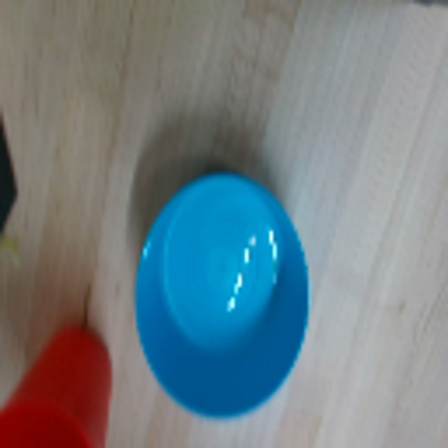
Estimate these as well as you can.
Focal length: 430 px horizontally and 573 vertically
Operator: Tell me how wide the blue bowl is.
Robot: Approx. 0.115 m
